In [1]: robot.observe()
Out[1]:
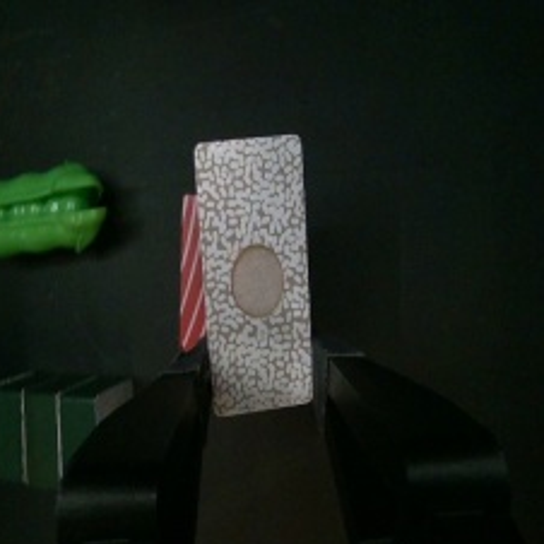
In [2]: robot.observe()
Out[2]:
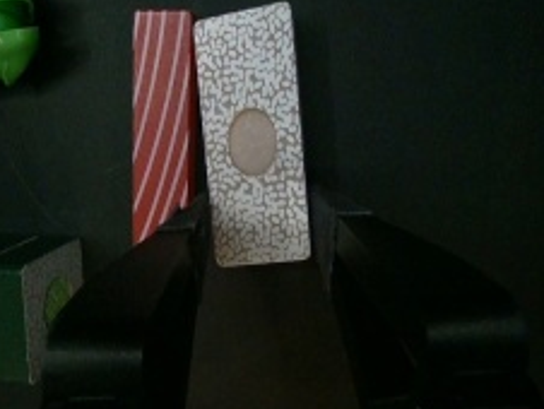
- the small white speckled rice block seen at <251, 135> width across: 1.4 inches
